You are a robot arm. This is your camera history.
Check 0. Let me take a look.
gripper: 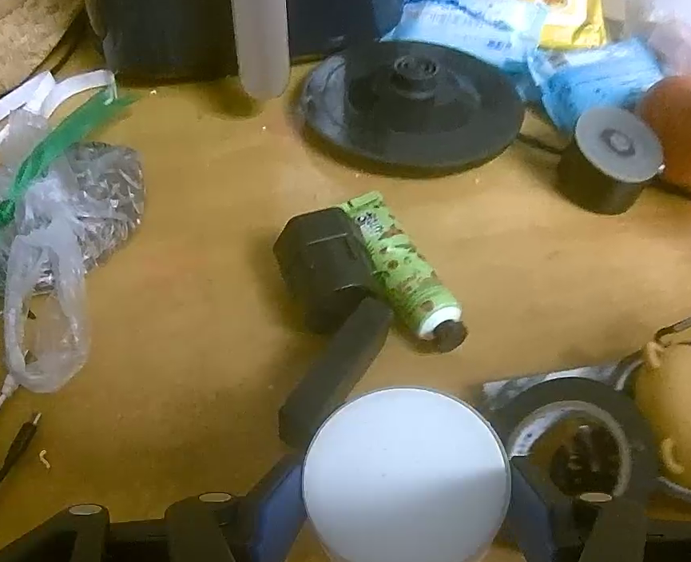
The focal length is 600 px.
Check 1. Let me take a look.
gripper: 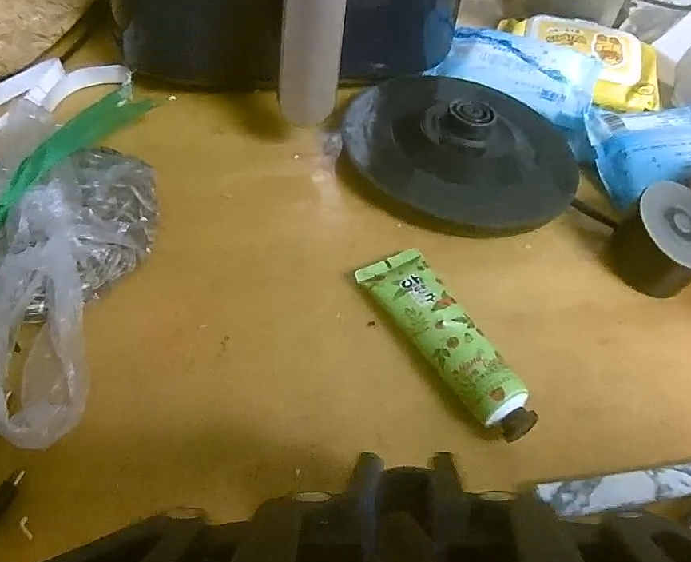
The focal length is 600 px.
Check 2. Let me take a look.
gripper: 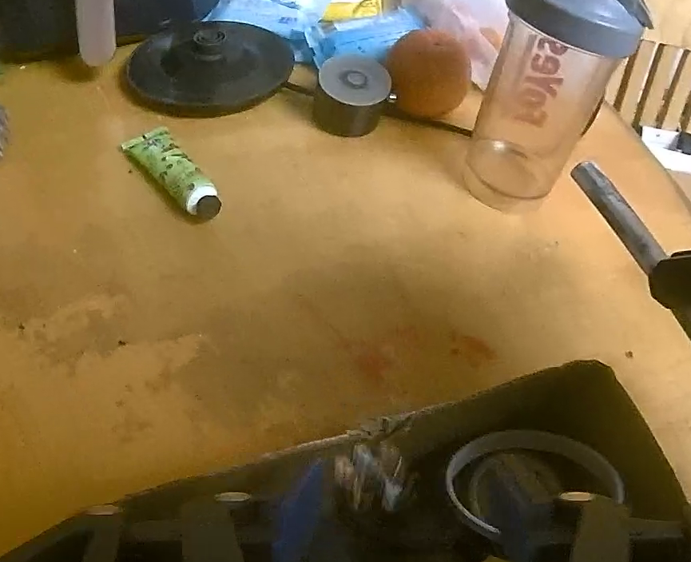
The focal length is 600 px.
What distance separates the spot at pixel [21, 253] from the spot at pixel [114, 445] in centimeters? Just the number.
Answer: 15.8
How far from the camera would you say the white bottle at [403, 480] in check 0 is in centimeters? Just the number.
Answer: 12.0
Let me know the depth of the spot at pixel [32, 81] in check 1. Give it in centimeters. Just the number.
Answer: 34.3
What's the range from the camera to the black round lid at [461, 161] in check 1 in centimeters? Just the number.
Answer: 30.5
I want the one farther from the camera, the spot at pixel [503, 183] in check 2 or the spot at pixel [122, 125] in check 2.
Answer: spot at pixel [122, 125] in check 2
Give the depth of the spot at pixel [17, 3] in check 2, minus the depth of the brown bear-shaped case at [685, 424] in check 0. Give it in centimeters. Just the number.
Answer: 22.4
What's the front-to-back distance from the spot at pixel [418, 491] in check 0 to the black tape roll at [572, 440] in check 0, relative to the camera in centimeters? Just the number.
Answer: 9.4
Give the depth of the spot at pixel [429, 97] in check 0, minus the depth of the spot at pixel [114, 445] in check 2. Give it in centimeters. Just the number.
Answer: 7.8
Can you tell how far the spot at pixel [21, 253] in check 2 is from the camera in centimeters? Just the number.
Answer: 34.1
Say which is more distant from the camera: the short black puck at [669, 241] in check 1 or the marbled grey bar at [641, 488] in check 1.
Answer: short black puck
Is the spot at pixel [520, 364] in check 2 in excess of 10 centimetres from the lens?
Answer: Yes.
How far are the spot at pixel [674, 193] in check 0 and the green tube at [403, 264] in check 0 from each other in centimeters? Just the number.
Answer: 19.4
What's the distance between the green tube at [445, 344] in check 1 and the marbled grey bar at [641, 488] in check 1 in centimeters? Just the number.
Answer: 9.9
